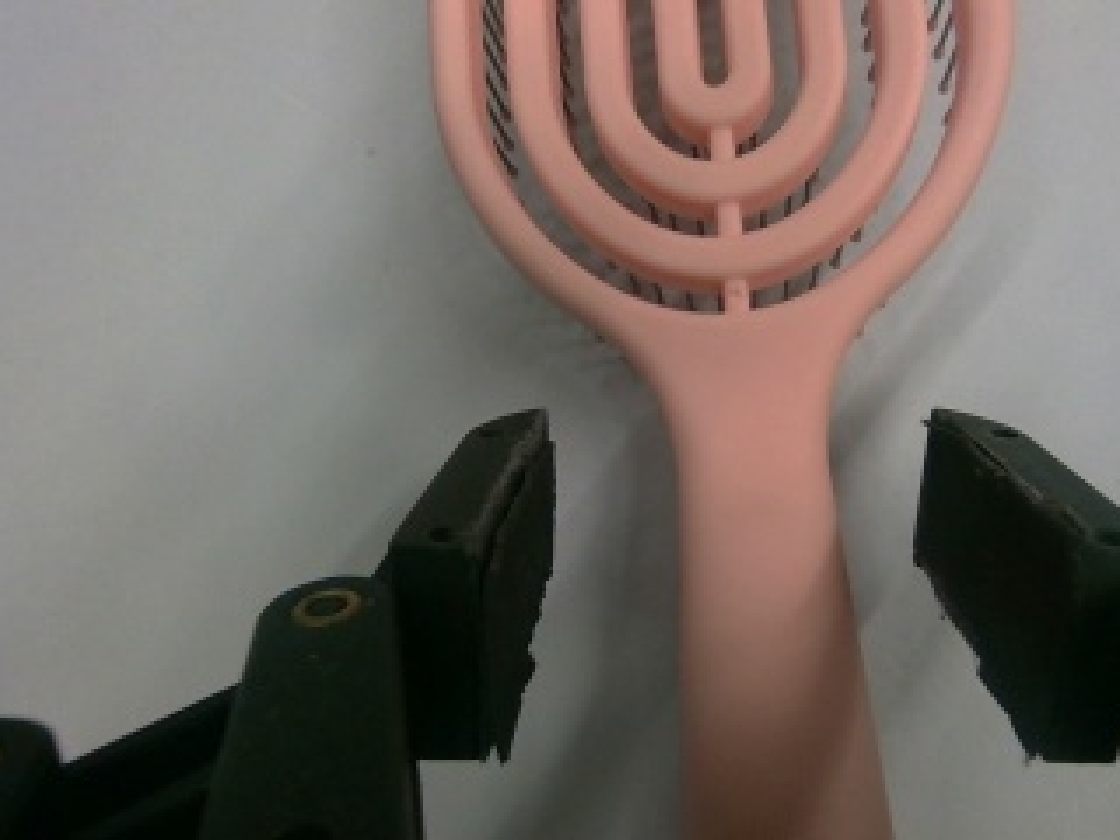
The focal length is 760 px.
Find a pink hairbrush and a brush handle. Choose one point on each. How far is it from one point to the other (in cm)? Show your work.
Pink hairbrush: pixel (659, 201), depth ≈ 9.0 cm
Brush handle: pixel (782, 764), depth ≈ 8.9 cm
Offset across the image ≈ 6.8 cm
Depth offset = 9.0 - 8.9 = 0.1 cm
Total distance = √(offset across the image² + depth offset²) = √(6.8² + 0.1²) = 6.8 cm
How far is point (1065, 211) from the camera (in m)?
0.131
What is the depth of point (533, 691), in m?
0.120
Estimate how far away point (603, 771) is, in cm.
11.8
